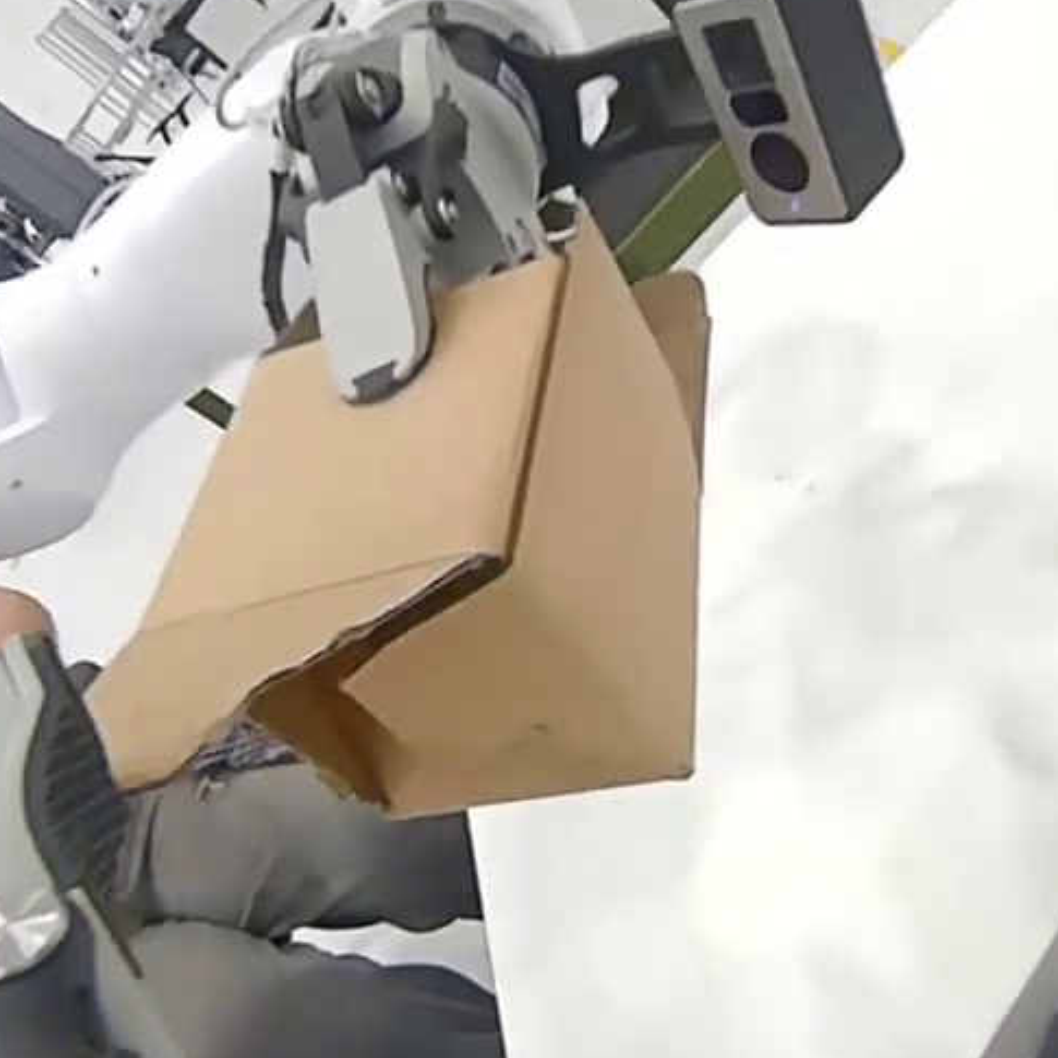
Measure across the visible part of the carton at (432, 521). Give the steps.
True span ≈ 10.7 cm
Endpoints: (193, 513), (696, 531)
Apparent span = √((696 − 193)² + (531 − 513)²) = 503 px
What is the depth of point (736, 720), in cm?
45.2
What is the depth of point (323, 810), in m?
0.850
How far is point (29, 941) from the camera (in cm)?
7.9
